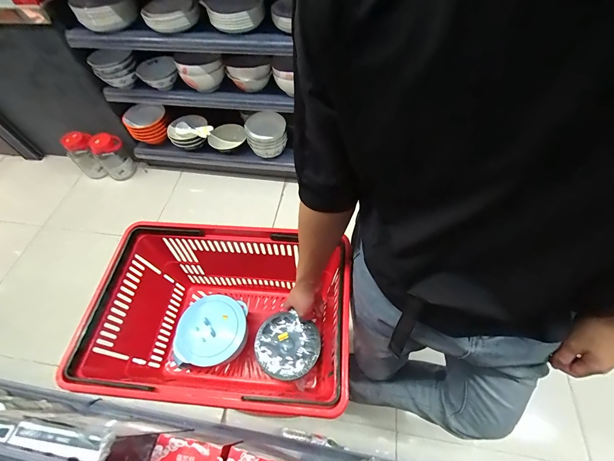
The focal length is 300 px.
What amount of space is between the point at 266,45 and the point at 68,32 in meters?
0.852

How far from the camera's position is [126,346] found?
23.44 inches

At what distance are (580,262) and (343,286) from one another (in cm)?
33.6

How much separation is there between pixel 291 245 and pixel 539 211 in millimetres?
441

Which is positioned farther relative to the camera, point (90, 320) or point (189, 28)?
point (189, 28)

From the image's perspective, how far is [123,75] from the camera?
1.283 metres

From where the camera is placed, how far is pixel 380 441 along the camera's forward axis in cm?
123.0

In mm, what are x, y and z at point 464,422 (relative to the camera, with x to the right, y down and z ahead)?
(320, 391, 602)

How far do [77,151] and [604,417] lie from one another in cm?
255.4

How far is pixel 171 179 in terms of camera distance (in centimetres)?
164.8

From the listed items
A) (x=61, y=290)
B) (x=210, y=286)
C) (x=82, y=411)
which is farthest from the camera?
(x=61, y=290)

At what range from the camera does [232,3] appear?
3.417ft

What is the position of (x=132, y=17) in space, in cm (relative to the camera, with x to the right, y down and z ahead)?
(-68.6, -83.7, 116.6)

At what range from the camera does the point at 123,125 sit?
1.516m

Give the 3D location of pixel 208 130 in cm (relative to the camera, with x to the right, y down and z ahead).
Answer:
(-47.7, -48.2, 143.2)

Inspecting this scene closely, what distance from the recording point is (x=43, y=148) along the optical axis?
5.016 feet

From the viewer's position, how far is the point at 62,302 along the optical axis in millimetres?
1414

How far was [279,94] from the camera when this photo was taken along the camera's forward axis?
1313mm

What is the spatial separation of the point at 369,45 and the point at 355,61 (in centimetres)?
1.5

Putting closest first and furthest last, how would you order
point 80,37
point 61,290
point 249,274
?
point 249,274 < point 80,37 < point 61,290

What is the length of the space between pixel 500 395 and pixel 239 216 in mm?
1794

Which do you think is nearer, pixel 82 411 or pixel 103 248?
pixel 82 411

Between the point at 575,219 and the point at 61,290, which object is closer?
the point at 575,219
